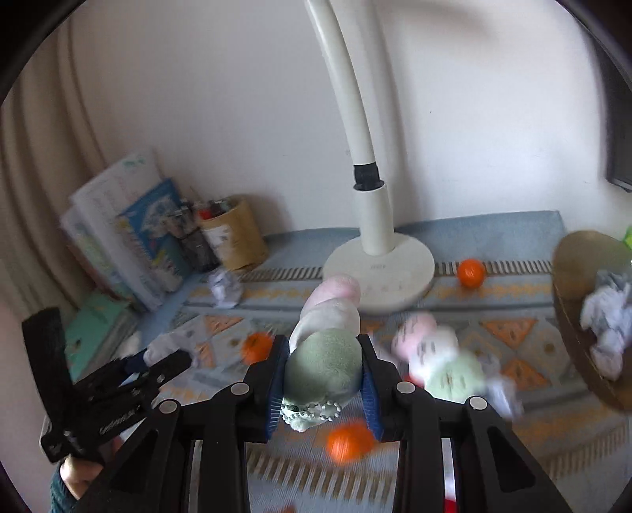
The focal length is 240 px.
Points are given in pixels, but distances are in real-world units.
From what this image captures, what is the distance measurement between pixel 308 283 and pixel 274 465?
0.254 m

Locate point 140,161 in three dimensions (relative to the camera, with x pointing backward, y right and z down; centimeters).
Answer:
(-36.8, -37.8, -25.1)

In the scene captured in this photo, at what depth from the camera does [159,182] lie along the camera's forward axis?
429 mm

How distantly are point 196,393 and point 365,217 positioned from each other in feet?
1.054

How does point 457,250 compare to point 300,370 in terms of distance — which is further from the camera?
point 457,250

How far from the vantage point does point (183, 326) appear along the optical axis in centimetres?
36.9

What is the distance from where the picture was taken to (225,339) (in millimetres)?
323

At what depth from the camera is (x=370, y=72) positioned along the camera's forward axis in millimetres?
233

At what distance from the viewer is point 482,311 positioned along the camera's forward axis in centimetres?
24.2

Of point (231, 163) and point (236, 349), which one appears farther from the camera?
point (231, 163)

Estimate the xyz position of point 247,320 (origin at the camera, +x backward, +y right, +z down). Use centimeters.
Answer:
(-34.0, -10.3, 6.0)

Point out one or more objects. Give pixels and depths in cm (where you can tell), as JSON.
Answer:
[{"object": "plush toy", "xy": [324, 363], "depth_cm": 10.0}, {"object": "brown bowl", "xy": [569, 312]}]

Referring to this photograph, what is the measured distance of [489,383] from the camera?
0.472 feet

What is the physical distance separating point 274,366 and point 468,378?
14.5cm

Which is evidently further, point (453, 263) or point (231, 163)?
point (231, 163)

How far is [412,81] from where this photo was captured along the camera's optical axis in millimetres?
225

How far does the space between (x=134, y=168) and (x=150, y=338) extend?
34.7 centimetres

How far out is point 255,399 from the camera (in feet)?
0.246
